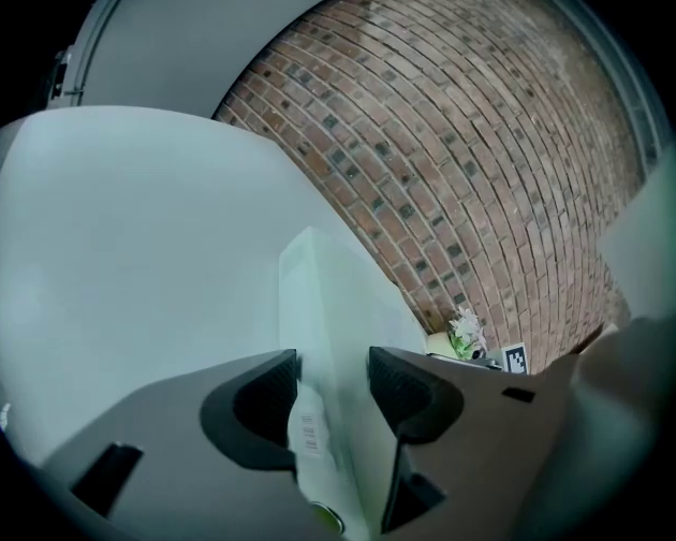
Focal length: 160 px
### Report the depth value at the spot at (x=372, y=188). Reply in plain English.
Roughly 44.8 centimetres.

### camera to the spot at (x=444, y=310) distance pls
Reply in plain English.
54.2 centimetres or so.

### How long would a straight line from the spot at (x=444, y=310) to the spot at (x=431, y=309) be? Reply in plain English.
Approximately 5.2 centimetres.

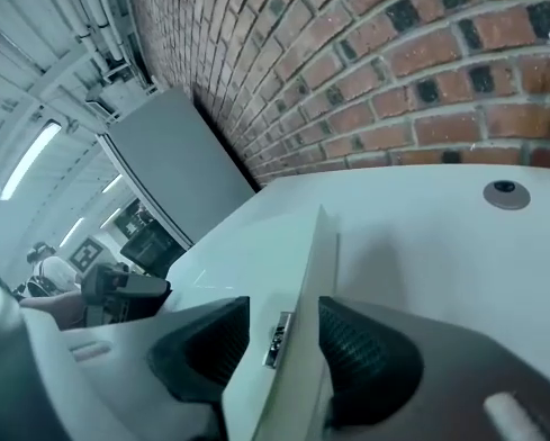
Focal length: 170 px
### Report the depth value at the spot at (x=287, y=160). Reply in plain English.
Roughly 63.2 centimetres.

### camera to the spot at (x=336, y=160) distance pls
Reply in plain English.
43.1 centimetres or so.

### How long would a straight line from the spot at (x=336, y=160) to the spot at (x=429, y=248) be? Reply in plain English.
Approximately 35.1 centimetres.

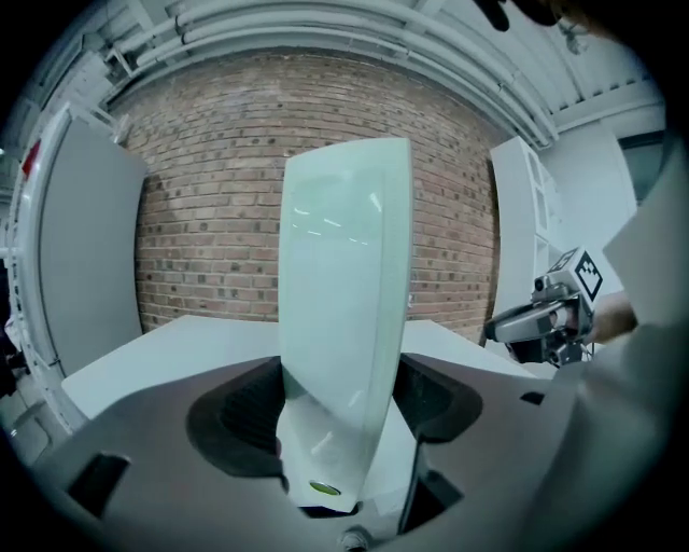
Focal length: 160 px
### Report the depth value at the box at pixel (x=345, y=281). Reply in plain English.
Roughly 5.8 centimetres.

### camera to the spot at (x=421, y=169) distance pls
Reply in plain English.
73.7 centimetres or so.

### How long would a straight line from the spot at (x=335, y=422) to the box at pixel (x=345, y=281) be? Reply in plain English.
Approximately 7.2 centimetres.

